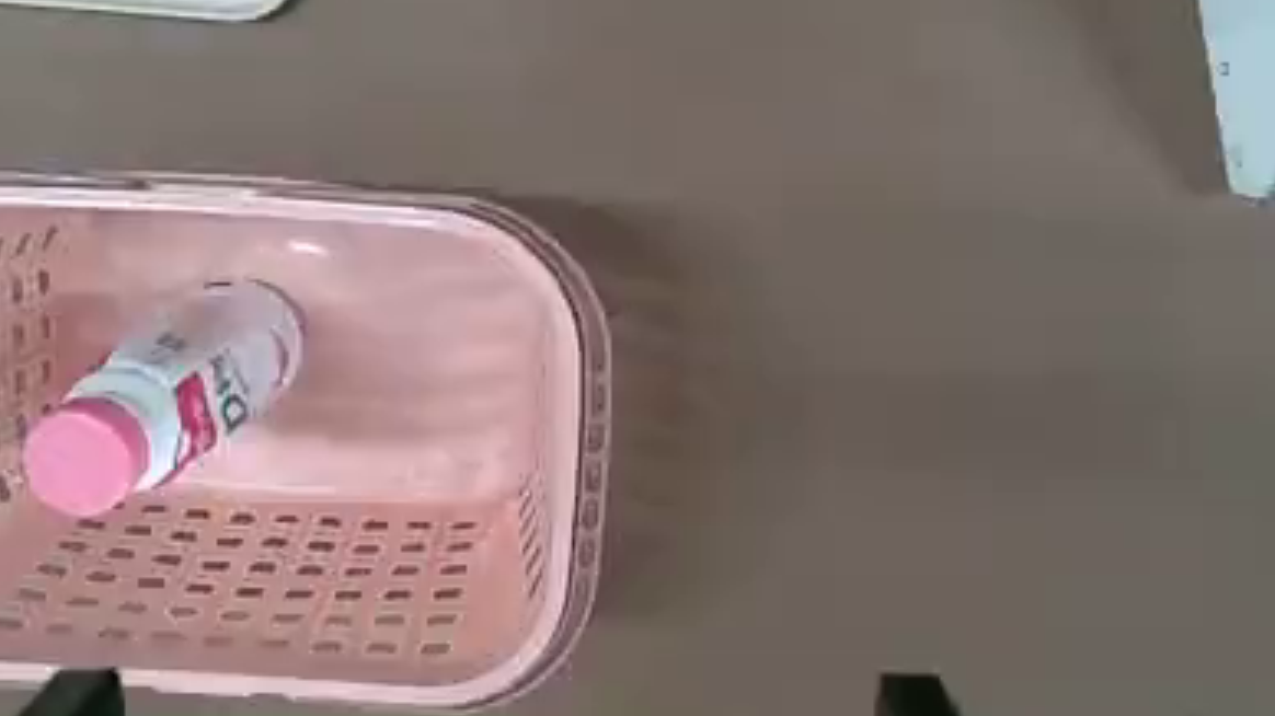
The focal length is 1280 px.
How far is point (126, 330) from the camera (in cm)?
63.7
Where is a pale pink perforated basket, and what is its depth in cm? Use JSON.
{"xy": [392, 540], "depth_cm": 61.4}
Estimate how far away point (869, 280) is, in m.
0.635
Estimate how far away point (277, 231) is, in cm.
62.8
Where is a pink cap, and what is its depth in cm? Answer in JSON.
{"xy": [87, 454], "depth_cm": 43.6}
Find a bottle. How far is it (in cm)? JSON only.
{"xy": [218, 359], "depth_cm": 52.0}
